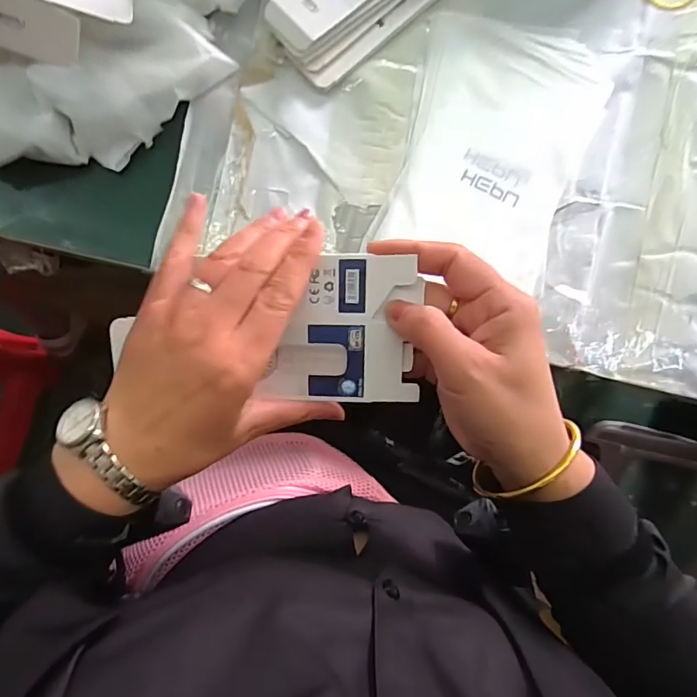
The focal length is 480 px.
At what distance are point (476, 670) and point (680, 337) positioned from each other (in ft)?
1.013

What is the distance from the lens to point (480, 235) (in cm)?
38.8

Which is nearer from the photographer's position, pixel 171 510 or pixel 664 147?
pixel 171 510

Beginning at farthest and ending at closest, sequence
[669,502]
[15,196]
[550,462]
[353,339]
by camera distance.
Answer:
[669,502]
[15,196]
[353,339]
[550,462]

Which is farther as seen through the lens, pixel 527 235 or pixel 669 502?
pixel 669 502

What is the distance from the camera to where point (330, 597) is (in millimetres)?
228

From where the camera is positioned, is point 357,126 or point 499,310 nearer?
point 499,310

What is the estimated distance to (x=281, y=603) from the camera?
0.711 feet

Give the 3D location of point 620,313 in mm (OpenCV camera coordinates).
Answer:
(210, -25, 390)

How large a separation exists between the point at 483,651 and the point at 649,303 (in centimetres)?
30.1

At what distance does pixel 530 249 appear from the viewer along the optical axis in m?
0.389

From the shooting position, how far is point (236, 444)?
275mm

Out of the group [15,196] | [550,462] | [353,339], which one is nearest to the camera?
[550,462]

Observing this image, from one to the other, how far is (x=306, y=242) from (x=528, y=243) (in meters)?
0.201

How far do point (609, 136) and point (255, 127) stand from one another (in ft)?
0.908

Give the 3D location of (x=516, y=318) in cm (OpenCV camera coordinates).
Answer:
(8.7, -1.4, 25.8)

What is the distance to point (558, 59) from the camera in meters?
0.411

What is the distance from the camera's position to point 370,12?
389 mm

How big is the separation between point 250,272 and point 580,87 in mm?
320

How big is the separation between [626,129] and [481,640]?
39.0cm

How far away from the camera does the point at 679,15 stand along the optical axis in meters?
0.421

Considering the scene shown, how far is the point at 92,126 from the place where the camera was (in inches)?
14.18

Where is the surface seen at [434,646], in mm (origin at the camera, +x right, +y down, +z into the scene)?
(39, 137, 212)
